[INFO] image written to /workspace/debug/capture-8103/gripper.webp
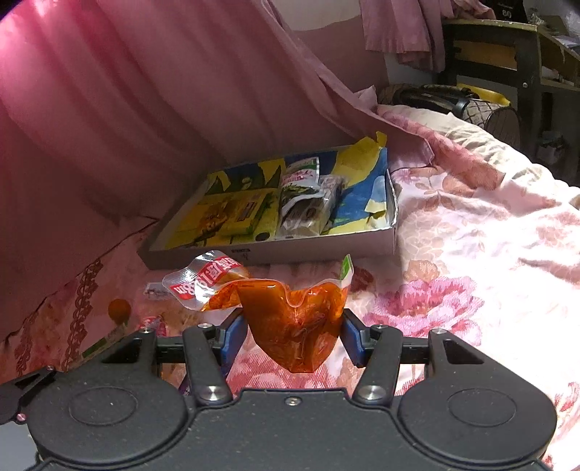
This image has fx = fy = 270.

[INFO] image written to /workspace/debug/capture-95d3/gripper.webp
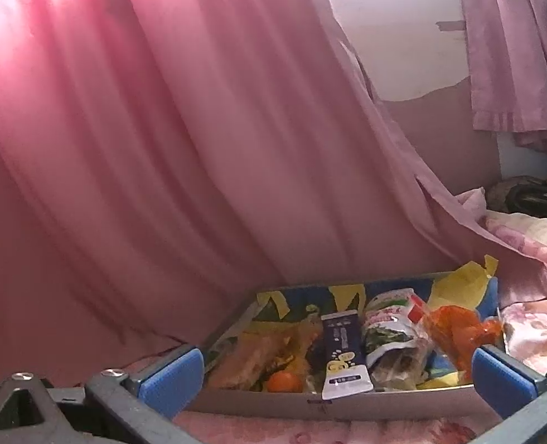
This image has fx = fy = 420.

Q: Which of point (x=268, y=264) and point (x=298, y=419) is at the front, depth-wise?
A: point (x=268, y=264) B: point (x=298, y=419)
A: B
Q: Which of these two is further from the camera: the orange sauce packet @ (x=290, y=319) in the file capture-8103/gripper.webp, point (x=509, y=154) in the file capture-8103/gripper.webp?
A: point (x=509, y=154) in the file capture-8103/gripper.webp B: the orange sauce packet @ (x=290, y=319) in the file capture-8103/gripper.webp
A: A
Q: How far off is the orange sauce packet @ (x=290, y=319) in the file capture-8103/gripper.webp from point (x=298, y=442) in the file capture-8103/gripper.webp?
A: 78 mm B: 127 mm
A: A
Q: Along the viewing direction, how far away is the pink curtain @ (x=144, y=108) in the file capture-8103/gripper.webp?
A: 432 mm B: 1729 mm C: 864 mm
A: A
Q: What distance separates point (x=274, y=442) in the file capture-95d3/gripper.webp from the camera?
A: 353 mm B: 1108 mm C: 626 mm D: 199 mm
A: A
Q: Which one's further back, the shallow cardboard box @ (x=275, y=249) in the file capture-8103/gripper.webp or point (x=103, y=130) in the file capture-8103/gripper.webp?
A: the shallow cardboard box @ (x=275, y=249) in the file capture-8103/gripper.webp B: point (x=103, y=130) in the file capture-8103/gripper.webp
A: B
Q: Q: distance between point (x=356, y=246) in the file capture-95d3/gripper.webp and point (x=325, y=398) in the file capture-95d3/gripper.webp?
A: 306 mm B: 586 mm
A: A
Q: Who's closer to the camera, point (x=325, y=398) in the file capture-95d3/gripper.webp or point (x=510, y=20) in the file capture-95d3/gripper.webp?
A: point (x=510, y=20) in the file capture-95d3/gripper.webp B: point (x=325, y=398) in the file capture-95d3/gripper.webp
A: B
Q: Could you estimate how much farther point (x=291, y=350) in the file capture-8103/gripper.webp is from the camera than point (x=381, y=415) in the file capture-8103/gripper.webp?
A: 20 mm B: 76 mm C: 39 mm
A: B
